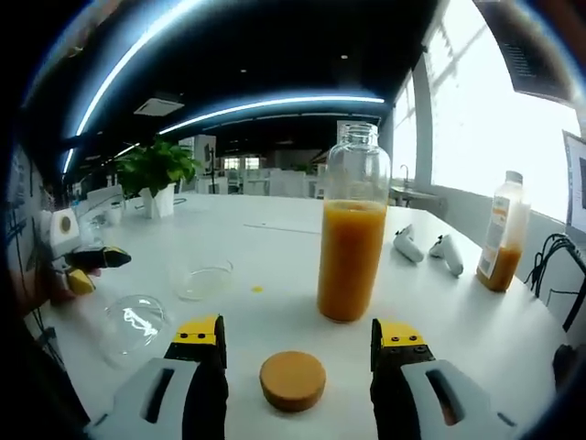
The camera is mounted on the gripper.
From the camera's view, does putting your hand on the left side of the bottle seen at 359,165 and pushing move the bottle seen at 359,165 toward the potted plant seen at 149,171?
no
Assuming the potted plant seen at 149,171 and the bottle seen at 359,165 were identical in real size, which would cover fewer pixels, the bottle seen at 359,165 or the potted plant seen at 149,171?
the potted plant
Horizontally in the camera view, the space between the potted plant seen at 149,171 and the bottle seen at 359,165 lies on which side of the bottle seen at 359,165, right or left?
left
